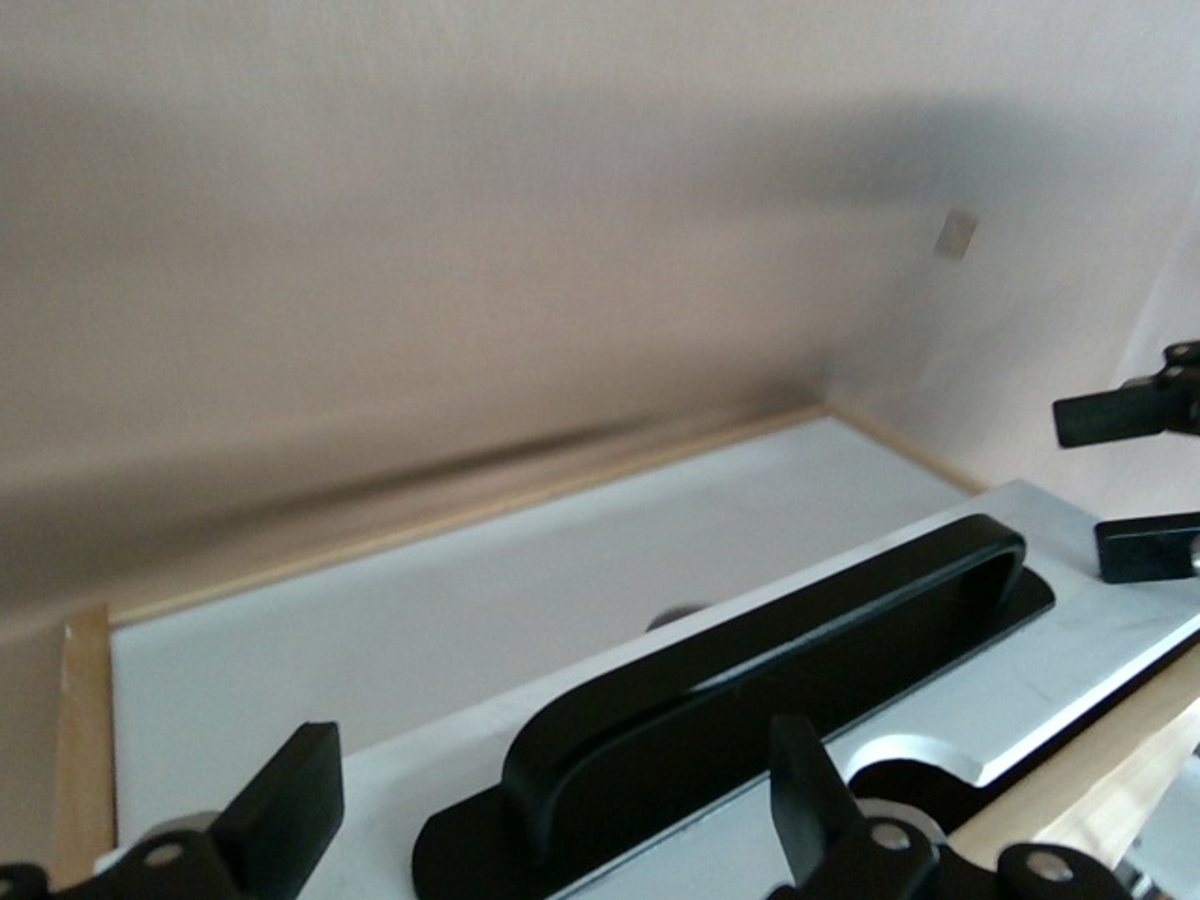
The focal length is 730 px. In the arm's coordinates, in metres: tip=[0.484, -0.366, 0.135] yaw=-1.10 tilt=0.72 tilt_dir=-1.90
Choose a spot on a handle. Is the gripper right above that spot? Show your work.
Handle: at (750, 696)
Going straight down, the gripper lands at: (560, 732)
Offset right in the picture ~ 0.055 m
Offset up in the picture ~ -0.020 m (measured parallel to the ground, though from here the point appears above the landing spot)
Picture right, in the arm's axes = (cos(yaw), sin(yaw)) = (cos(-1.10), sin(-1.10)) = (0.454, -0.891)
Picture up, in the arm's axes = (-sin(yaw), cos(yaw)) = (0.891, 0.454)
Move = offset right * picture right + offset up * picture up = 0.055 * (0.454, -0.891) + (-0.020) * (0.891, 0.454) = (0.007, -0.058) m
Target = tip + move = (0.484, -0.366) + (0.007, -0.058) = (0.491, -0.424) m
Length of the move = sqrt(0.007**2 + (-0.058)**2) = 0.058 m
Lined up (within 0.02 m)? 0.058 >= 0.02, so no
